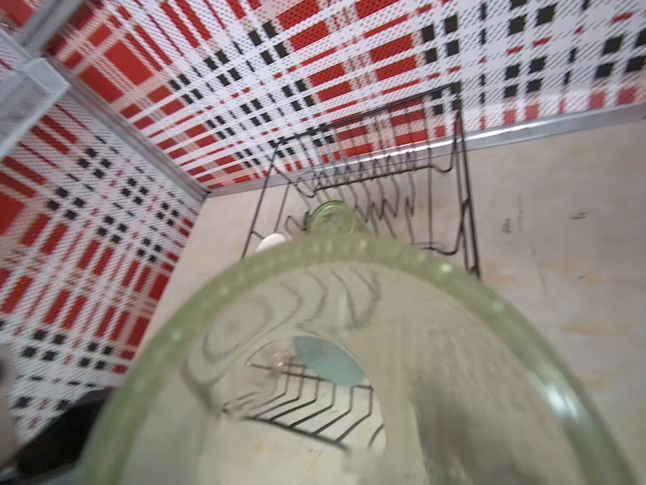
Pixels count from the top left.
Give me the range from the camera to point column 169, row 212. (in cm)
77.2 cm
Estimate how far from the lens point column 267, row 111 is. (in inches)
22.6 in
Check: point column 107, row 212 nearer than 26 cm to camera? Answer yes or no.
no
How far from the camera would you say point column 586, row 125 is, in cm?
42.0 cm
